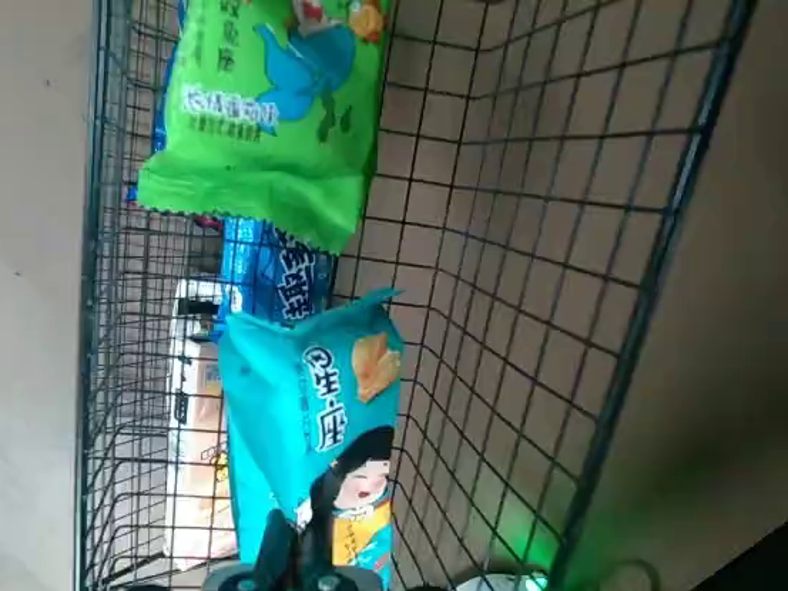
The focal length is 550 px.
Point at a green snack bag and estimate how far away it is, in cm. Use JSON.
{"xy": [272, 93], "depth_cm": 11.9}
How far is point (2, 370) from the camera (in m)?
0.510
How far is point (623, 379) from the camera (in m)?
0.097
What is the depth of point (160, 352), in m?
0.526
